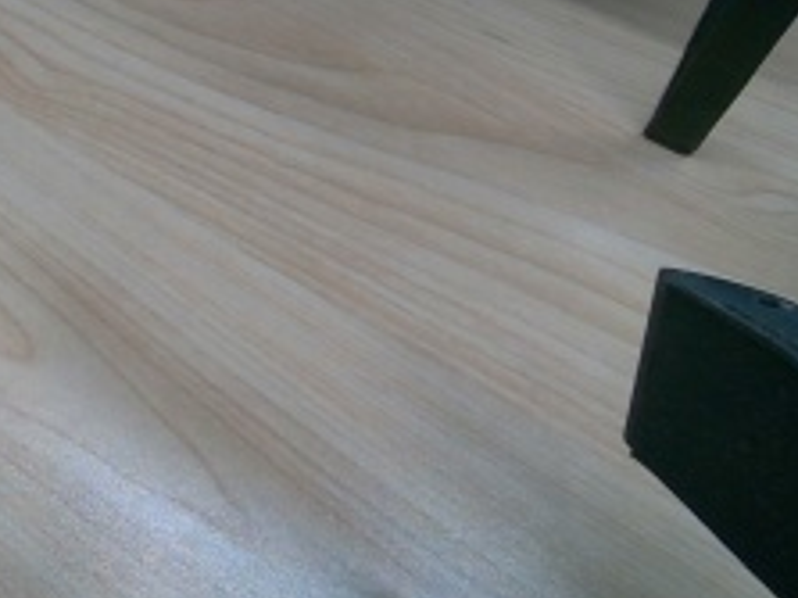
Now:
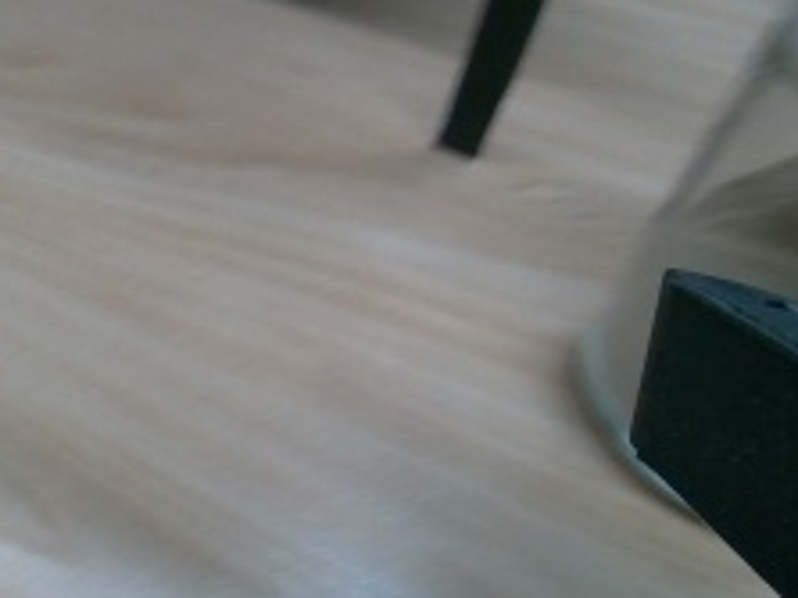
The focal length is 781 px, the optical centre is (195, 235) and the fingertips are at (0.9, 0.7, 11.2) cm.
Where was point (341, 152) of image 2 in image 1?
[531, 134]
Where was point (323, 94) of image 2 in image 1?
[517, 65]
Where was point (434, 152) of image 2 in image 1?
[645, 143]
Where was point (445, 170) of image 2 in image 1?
[657, 164]
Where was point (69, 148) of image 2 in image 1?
[238, 96]
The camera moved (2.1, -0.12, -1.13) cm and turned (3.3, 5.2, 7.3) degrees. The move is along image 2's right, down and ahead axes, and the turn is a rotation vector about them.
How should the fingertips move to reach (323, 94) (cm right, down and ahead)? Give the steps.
In image 1: (517, 65)
Lens distortion: small
Without the rotation = (517, 65) rotated by (-3.3, -5.2, -7.3) degrees = (414, 83)
Parallax in x = 414 − 323 = 91 px
Pixels from centre = 414 − 195 = 219 px
Depth = (focal length × move right − pixels from centre × move ahead) ÷ parallax = (781 × 2.1 − 219 × (-1.13)) ÷ 91 = (1640.1 − (-247.47)) ÷ 91 = 1887.57 ÷ 91 = 20.7 cm
Right of the camera = (x − centre x) × depth ÷ focal length = (323 − 195) × 20.7 ÷ 781 = 3.4 cm
Down from the camera = (y − centre y) × depth ÷ focal length = (94 − 235) × 20.7 ÷ 781 = -3.7 cm
Offset = (right, down, depth) − fingertips = (3.4, -3.7, 20.7) − (0.9, 0.7, 11.2) = (2.5, -4.4, 9.5) cm
Would closing now pinch that exact spot? no
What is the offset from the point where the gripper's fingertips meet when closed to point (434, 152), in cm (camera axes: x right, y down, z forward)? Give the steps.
In image 1: (645, 143)
Lens distortion: small
Without the rotation = (645, 143) rotated by (-3.3, -5.2, -7.3) degrees = (541, 142)
Parallax in x = 541 − 434 = 107 px
Pixels from centre = 541 − 195 = 346 px
Depth = (focal length × move right − pixels from centre × move ahead) ÷ parallax = (781 × 2.1 − 346 × (-1.13)) ÷ 107 = (1640.1 − (-390.98)) ÷ 107 = 2031.08 ÷ 107 = 19.0 cm
Right of the camera = (x − centre x) × depth ÷ focal length = (434 − 195) × 19.0 ÷ 781 = 5.8 cm
Down from the camera = (y − centre y) × depth ÷ focal length = (152 − 235) × 19.0 ÷ 781 = -2.0 cm
Offset = (right, down, depth) − fingertips = (5.8, -2.0, 19.0) − (0.9, 0.7, 11.2) = (4.9, -2.7, 7.8) cm
Would closing now pinch that exact spot? no
